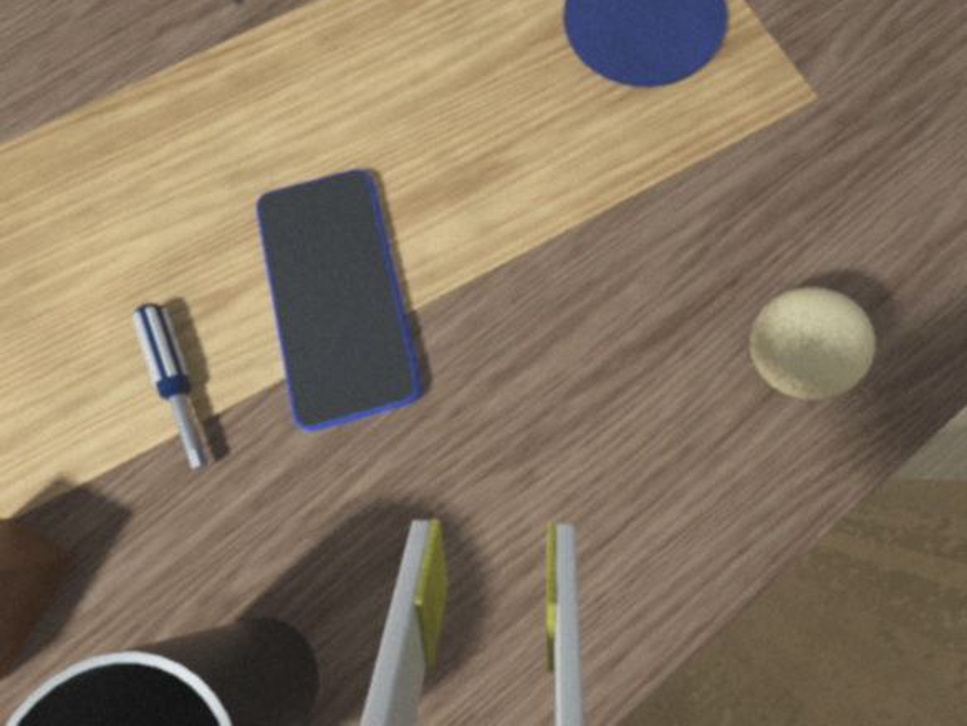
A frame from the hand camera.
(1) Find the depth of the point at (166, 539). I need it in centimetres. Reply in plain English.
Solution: The camera sees the point at (166, 539) at a depth of 29.8cm.
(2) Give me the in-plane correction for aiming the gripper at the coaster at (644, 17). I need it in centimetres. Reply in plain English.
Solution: Centering the claw on the coaster means moving it 7.2cm right and 9.1cm up.
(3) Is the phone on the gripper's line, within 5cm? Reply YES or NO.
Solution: NO.
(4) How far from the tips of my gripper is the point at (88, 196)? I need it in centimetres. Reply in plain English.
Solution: Measured from the fingertips, the point at (88, 196) is 36.6cm away.
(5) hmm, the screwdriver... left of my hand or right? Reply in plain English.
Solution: With respect to the fingers, the screwdriver is located on the left.
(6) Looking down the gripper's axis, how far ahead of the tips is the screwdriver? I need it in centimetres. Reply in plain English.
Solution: Measured along the approach axis, the fingertips are short of the screwdriver by 15.9cm.
